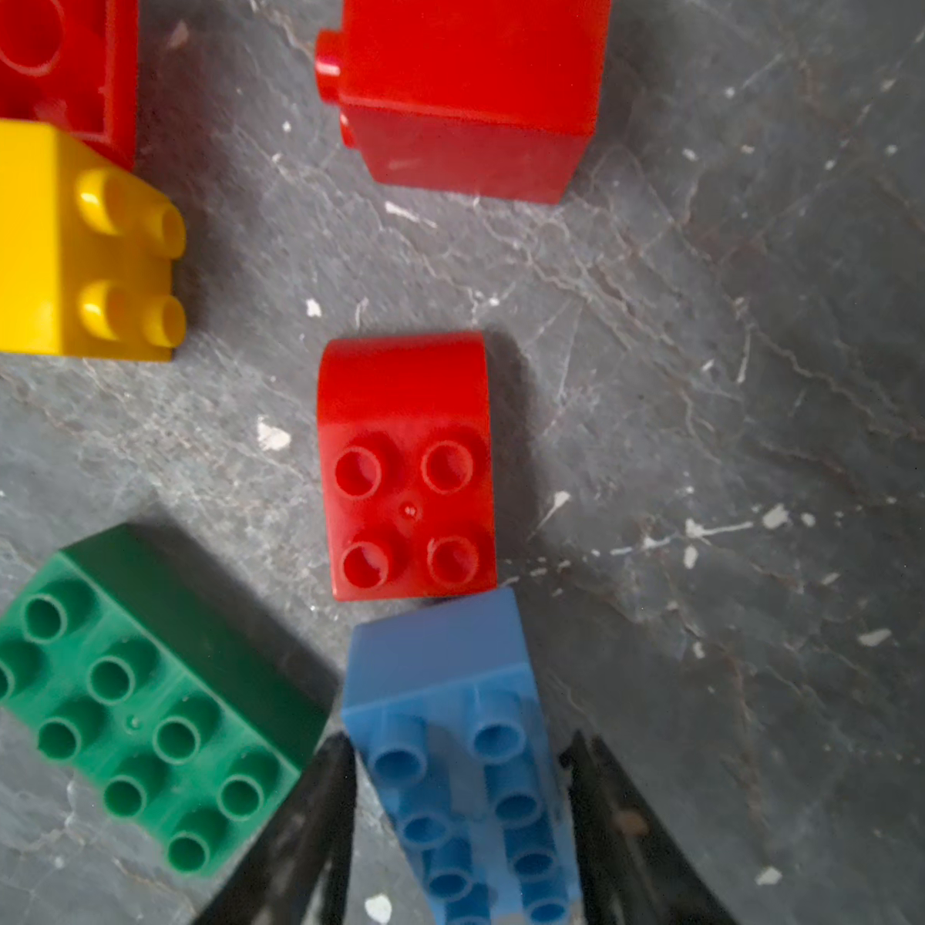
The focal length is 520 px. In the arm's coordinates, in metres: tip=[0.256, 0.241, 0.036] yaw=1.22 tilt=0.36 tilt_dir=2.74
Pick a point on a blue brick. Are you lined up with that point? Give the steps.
Blue brick: pixel (453, 745)
Going straight down, the gripper lands at: (473, 759)
Error right in the picture ≈ -0.003 m
Error up in the picture ≈ 0.008 m
Picture right, in the arm's axes = (cos(yaw), sin(yaw)) = (cos(1.22), sin(1.22)) = (0.344, 0.939)
Picture up, in the arm's axes = (-sin(yaw), cos(yaw)) = (-0.939, 0.344)
Move = error right × picture right + error up × picture up = -0.003 × (0.344, 0.939) + 0.008 × (-0.939, 0.344) = (-0.009, 0.000) m
New position = tip + move = (0.256, 0.241) + (-0.009, 0.000) = (0.247, 0.241) m
Length of the move = √((-0.009)² + 0.000²) = 0.009 m
Lined up (within 0.02 m)? 0.009 < 0.02, so yes
